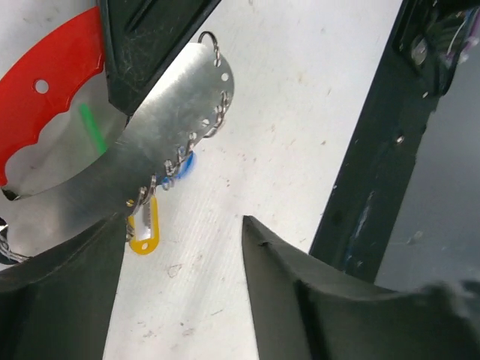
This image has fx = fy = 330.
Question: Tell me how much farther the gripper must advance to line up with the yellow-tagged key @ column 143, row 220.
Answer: around 47 millimetres

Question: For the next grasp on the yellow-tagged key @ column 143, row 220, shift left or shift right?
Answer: left

